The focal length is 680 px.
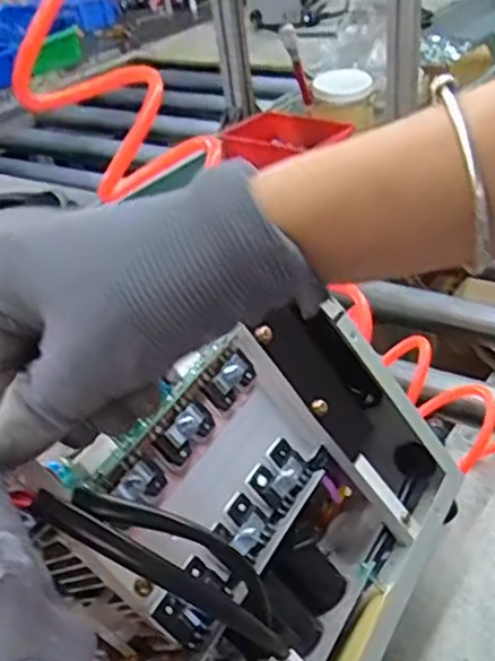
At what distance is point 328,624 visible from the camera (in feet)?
1.22

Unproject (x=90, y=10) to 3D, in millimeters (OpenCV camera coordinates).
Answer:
(-473, -949, 2469)

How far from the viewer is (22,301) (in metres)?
0.24

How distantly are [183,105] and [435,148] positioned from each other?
1531 mm

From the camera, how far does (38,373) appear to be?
0.772 feet

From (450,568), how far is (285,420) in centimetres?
20.0

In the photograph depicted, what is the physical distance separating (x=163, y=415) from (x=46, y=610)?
151mm

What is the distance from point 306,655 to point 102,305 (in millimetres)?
238

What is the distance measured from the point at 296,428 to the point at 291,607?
0.355 feet

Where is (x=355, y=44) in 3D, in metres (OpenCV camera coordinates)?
(0.215, -0.521, 1.453)

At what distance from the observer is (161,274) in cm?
21.9

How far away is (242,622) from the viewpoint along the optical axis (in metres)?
0.30

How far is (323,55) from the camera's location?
1498 millimetres

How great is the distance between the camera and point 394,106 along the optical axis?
1281 mm

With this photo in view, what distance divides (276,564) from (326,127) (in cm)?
101.0

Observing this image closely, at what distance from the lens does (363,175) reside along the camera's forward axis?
221 mm

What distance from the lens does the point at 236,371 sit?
37.9 cm

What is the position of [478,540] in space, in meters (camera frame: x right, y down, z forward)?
(0.186, 0.169, 0.513)
